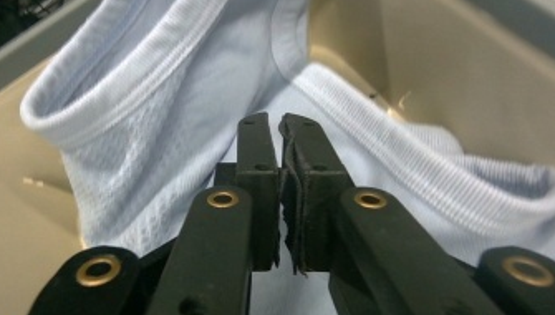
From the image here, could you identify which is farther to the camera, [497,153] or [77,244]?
[77,244]

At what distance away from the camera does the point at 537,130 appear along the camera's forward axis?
0.382 feet

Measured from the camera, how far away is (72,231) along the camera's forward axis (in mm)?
183

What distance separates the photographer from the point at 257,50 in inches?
5.69

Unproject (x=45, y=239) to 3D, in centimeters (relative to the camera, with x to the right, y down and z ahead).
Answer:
(-11.0, 3.9, 16.1)

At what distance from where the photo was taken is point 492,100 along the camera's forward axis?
12.5cm

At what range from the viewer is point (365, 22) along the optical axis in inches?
6.31

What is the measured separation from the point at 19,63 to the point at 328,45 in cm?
14.6

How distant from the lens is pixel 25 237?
5.90 inches

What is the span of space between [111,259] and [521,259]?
0.071 m

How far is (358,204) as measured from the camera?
7.5 centimetres

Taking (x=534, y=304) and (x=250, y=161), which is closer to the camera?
(x=534, y=304)

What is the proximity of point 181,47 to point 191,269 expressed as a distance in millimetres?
76

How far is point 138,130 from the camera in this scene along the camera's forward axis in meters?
0.111

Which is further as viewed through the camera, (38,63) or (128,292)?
(38,63)

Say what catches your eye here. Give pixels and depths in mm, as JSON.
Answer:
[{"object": "shirt", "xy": [148, 115], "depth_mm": 111}]

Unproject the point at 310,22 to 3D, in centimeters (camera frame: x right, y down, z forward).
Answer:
(1.7, -7.1, 19.0)

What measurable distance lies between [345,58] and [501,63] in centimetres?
9.2
